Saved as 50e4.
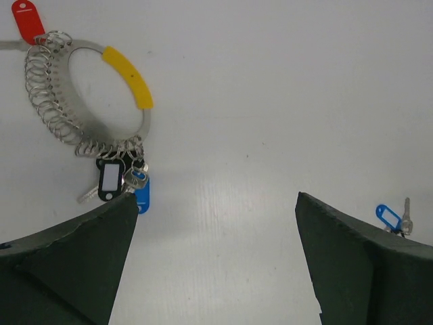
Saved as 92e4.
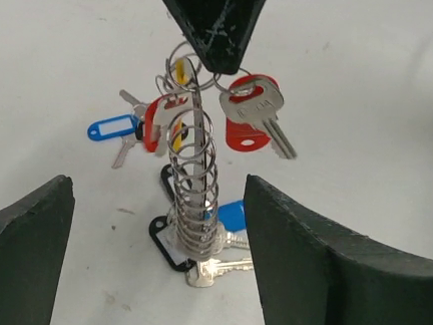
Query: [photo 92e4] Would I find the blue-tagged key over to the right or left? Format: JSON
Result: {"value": "left"}
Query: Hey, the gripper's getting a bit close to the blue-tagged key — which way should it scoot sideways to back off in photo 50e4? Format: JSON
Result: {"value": "left"}
